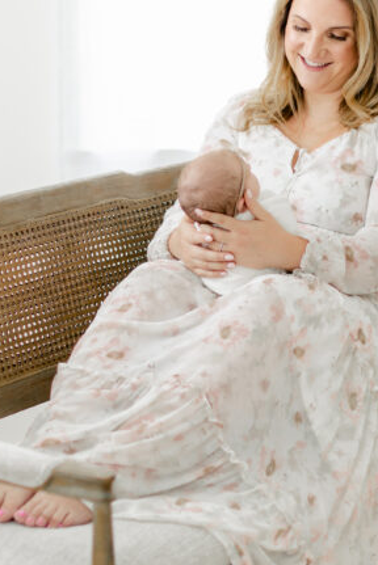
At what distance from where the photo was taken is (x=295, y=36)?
2.68 meters

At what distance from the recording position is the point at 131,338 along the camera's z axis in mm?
2395

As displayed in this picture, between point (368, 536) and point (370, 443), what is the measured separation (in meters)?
0.16

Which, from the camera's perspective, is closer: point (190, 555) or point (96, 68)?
point (190, 555)

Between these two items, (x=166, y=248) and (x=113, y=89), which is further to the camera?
(x=113, y=89)

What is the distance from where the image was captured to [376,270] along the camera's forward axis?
2.47 metres

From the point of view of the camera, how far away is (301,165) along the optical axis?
2700 millimetres

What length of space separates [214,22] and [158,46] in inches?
6.1

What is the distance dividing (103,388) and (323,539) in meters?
0.43

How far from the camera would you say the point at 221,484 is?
88.0 inches

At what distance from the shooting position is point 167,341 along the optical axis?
2.38 meters

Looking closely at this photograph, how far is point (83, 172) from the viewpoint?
11.2 feet

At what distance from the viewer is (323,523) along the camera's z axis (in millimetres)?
2299

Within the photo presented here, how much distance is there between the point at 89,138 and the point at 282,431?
126 cm

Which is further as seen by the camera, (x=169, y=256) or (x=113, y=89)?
(x=113, y=89)

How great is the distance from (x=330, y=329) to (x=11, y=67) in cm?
137

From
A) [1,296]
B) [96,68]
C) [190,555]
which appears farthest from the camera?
[96,68]

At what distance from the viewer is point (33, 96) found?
3.44m

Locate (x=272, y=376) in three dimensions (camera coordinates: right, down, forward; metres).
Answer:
(0.13, 0.15, 2.29)

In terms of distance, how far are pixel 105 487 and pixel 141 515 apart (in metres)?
0.29

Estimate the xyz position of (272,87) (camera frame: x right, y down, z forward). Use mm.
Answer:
(165, -388, 2797)

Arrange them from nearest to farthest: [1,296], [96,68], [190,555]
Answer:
[190,555], [1,296], [96,68]

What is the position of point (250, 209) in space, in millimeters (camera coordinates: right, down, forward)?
(106, -127, 2445)
